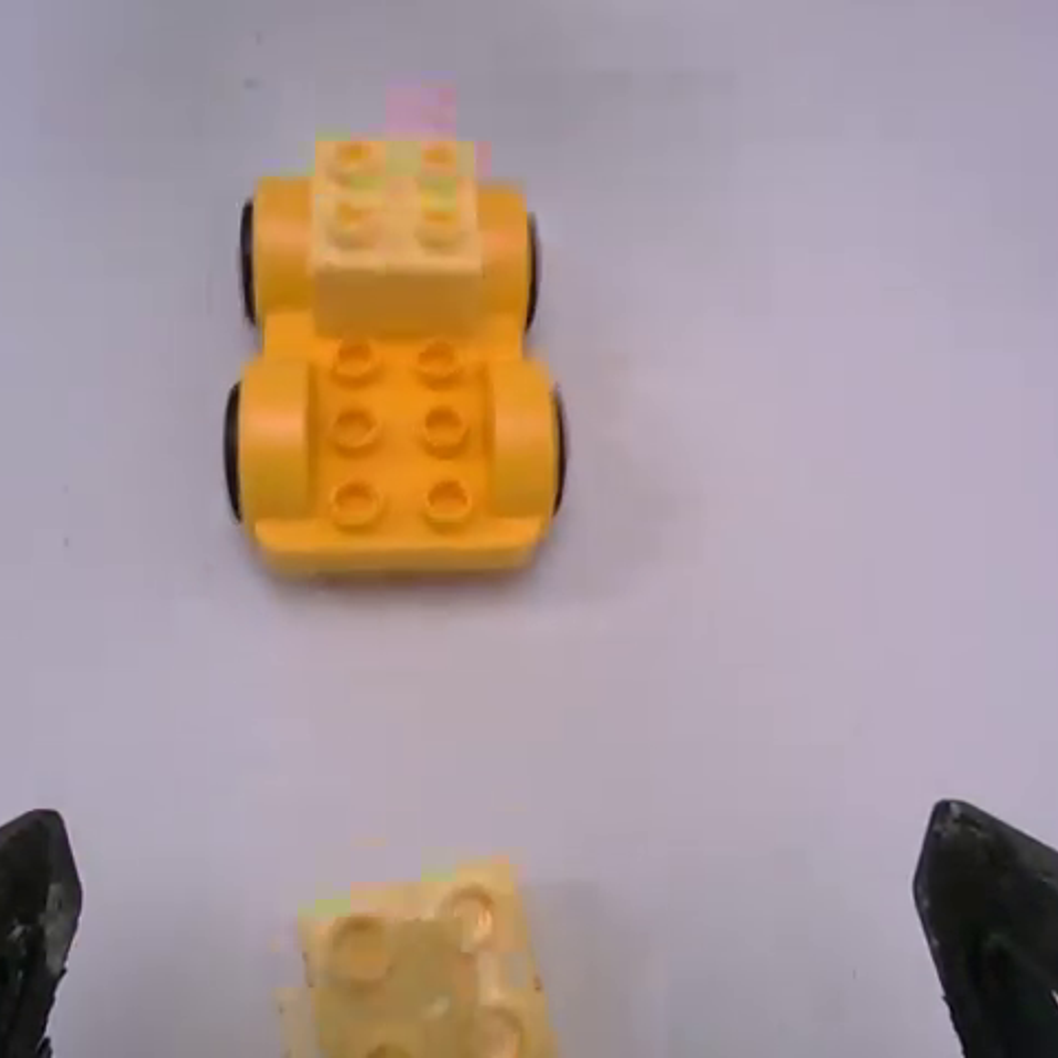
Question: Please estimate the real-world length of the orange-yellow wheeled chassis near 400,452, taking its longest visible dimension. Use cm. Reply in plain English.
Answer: Best guess, 8.5 cm.

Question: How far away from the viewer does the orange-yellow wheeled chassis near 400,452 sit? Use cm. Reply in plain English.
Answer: I'd estimate 15.9 cm.

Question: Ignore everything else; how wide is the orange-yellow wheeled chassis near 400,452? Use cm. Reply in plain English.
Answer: Somewhere near 5.2 cm.

